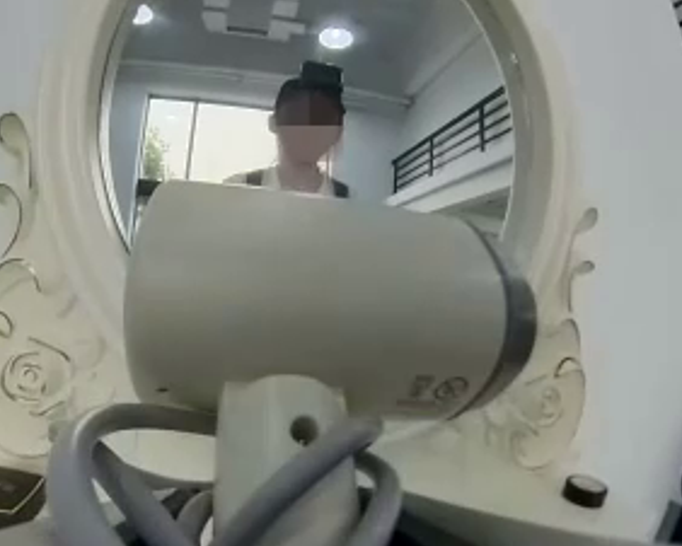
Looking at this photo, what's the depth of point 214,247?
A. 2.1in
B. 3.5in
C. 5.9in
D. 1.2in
B
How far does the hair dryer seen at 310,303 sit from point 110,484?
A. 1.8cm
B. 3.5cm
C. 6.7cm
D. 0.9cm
C
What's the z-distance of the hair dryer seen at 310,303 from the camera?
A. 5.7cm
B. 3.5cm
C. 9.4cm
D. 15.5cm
C
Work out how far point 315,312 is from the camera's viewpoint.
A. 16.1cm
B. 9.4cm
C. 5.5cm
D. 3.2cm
B
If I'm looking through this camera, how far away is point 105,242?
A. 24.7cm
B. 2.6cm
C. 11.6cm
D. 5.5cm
A
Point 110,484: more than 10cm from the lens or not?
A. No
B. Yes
A
